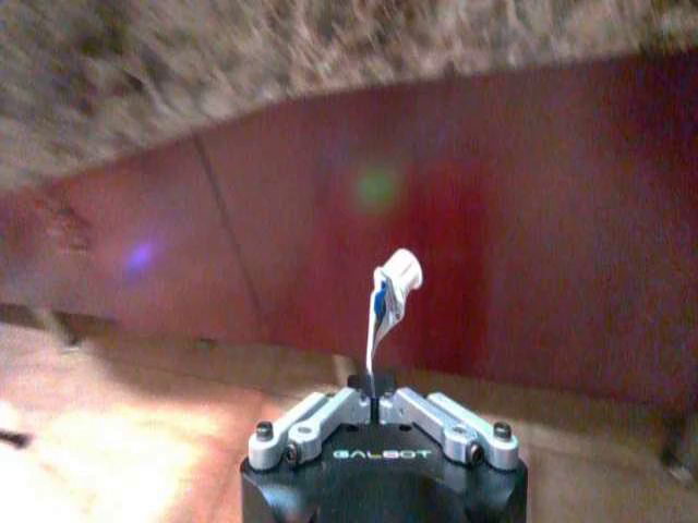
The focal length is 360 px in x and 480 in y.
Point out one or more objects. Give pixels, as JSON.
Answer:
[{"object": "sachet", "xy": [387, 306]}]

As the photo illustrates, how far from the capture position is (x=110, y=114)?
1.195 ft

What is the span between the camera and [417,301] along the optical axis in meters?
0.545

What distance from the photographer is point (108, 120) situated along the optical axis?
0.368 metres

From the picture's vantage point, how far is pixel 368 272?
1.793 ft

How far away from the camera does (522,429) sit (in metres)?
0.723

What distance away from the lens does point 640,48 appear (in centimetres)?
28.0
